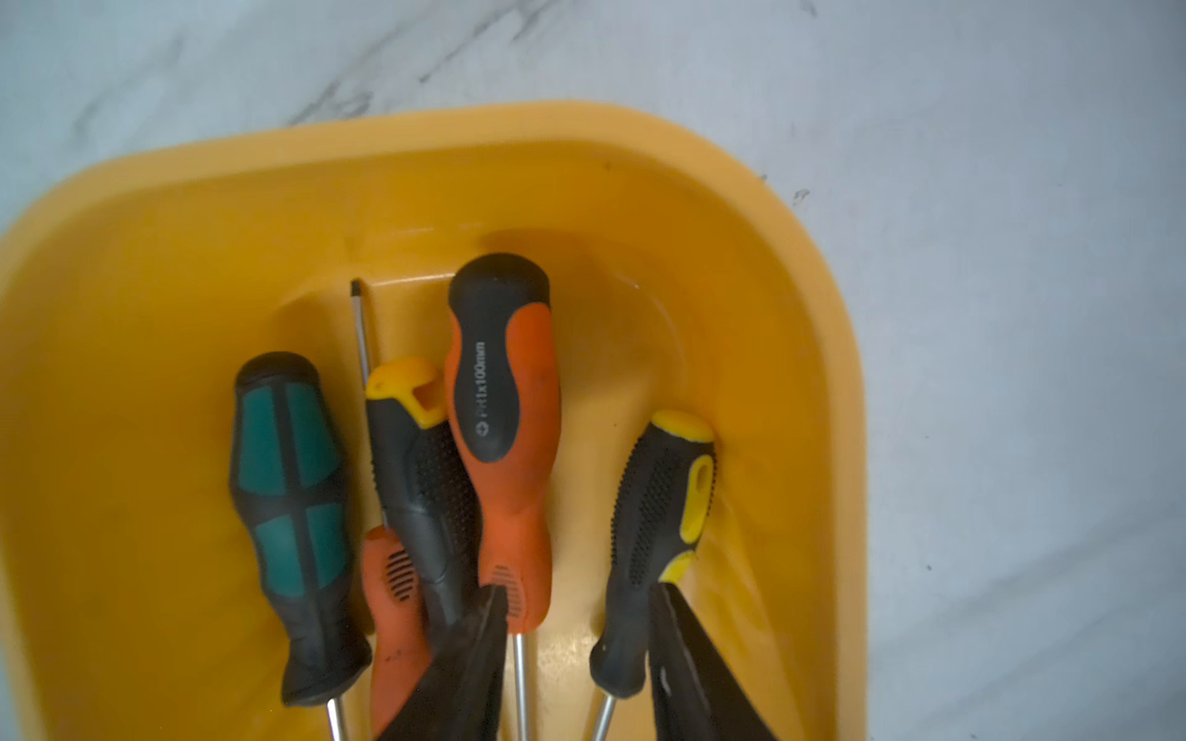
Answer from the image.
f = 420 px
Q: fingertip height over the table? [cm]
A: Around 4.4 centimetres.
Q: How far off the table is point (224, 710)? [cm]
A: Around 3.2 centimetres.
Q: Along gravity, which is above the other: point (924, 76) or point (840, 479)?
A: Point (840, 479).
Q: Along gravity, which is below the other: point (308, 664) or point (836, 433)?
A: Point (308, 664).
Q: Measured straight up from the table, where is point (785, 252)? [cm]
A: Around 6.7 centimetres.
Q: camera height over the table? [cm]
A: Around 13.3 centimetres.
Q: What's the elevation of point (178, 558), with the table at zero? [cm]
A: Around 3.6 centimetres.
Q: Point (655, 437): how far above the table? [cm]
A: Around 2.2 centimetres.
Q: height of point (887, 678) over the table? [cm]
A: Around 0.0 centimetres.
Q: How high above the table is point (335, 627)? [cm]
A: Around 1.9 centimetres.
